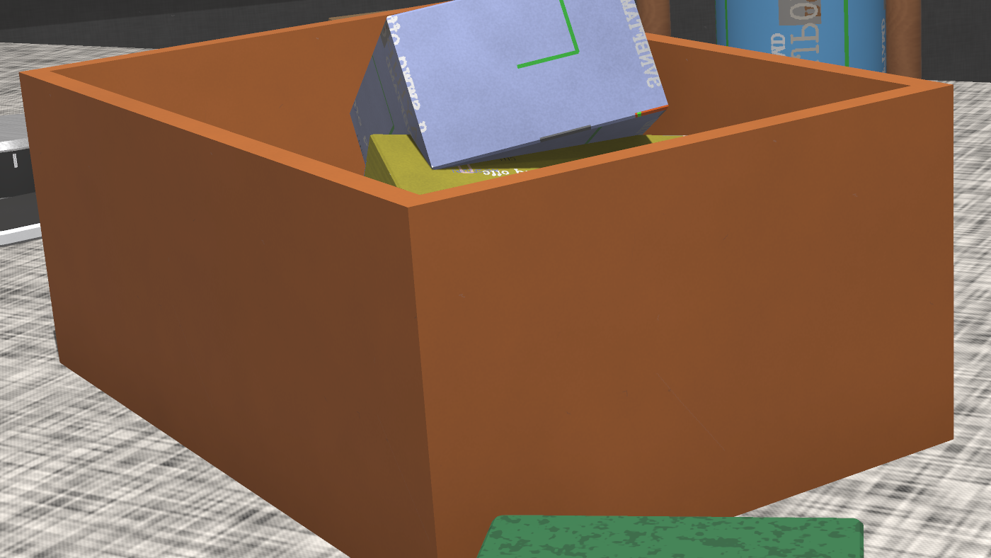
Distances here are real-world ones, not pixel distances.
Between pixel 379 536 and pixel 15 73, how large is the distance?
980 millimetres

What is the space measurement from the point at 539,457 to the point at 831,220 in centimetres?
12.1

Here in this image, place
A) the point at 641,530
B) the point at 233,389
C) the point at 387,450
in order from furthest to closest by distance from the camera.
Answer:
1. the point at 233,389
2. the point at 387,450
3. the point at 641,530

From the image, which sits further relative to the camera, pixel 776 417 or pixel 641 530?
pixel 776 417

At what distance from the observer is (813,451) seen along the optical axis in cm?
61.2

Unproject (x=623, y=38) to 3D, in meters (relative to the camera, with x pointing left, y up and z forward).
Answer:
(-0.042, 0.079, 0.640)

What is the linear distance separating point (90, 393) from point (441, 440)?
0.261 meters

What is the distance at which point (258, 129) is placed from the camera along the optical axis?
2.647 ft

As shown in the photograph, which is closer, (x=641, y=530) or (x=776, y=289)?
(x=641, y=530)

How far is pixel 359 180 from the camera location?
0.543 metres

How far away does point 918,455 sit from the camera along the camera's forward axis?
2.083 ft

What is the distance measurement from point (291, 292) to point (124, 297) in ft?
0.476

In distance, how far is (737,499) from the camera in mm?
598

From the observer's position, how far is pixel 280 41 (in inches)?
31.66

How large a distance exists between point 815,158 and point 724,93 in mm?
114

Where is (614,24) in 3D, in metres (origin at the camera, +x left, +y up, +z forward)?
(-0.039, 0.084, 0.641)

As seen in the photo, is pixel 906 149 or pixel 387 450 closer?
pixel 387 450

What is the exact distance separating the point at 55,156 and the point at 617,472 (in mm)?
285

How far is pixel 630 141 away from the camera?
662 mm

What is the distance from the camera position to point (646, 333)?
565 millimetres

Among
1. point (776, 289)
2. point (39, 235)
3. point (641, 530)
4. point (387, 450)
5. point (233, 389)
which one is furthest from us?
point (39, 235)

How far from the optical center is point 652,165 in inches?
21.76

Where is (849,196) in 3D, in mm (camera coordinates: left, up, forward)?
(-109, 25, 597)
